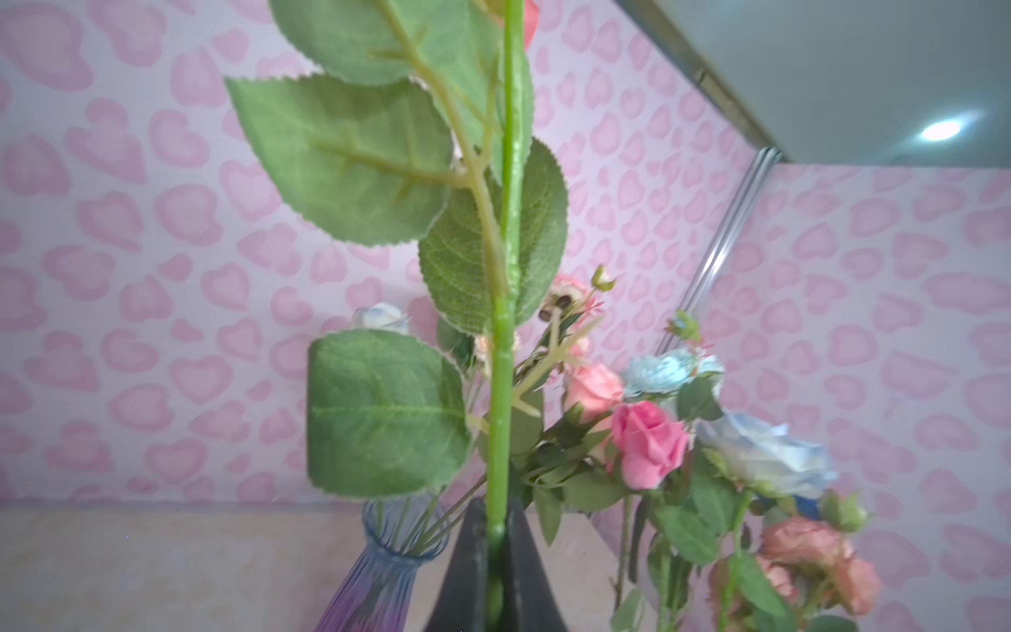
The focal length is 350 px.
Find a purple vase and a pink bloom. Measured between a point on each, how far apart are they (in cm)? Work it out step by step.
Purple vase: pixel (370, 602), depth ≈ 37.7 cm
Pink bloom: pixel (651, 440), depth ≈ 23.6 cm
Offset in the image plane ≈ 31.5 cm
Depth offset = 37.7 − 23.6 = 14.1 cm
Straight-line distance = √(offset in the image plane² + depth offset²) = √(31.5² + 14.1²) = 34.5 cm
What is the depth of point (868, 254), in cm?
64.5
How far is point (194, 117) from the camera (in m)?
0.423
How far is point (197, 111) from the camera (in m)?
0.422
